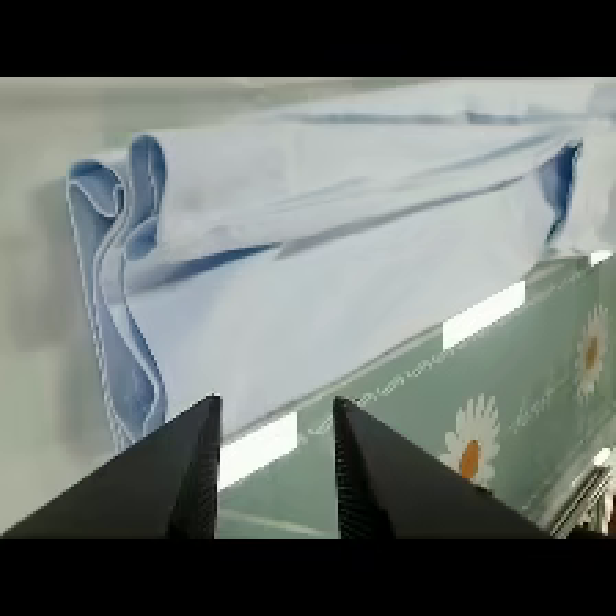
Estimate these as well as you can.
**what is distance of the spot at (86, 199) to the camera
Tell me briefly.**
The camera sees the spot at (86, 199) at a depth of 24.9 centimetres.

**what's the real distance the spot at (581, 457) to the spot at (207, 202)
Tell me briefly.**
Taking depth into account, the spot at (581, 457) and the spot at (207, 202) are 69.3 centimetres apart.

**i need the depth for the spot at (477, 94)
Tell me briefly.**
The camera is separated from the spot at (477, 94) by 46.6 centimetres.

